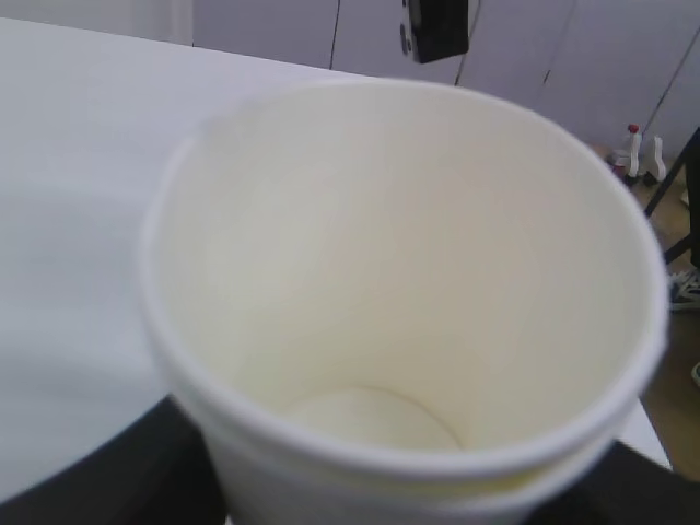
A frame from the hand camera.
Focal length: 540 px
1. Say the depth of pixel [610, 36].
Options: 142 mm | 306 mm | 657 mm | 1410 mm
1410 mm
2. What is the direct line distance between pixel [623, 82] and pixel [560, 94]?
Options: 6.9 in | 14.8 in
6.9 in
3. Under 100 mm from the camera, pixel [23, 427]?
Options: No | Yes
No
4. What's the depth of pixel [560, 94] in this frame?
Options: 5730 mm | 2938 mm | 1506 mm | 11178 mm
1506 mm
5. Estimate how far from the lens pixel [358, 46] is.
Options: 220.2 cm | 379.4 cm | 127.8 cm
127.8 cm
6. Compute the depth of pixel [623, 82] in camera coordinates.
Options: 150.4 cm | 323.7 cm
150.4 cm
